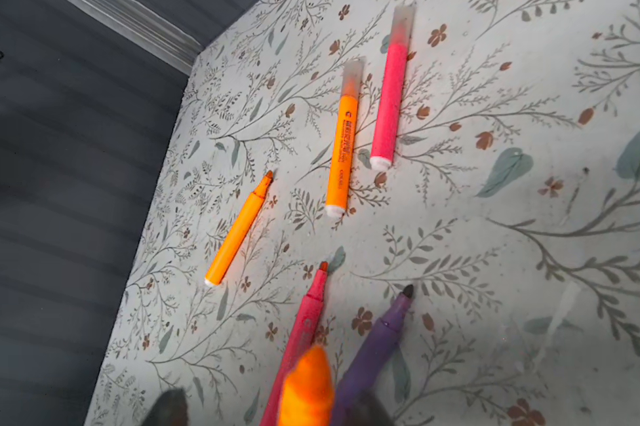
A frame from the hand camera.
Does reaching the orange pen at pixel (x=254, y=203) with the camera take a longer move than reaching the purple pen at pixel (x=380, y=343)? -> yes
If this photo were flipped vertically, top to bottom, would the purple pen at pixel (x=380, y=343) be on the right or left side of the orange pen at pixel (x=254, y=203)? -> right
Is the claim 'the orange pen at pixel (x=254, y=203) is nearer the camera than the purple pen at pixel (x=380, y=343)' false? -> yes
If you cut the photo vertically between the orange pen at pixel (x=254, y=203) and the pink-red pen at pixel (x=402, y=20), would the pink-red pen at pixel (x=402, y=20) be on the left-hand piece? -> no
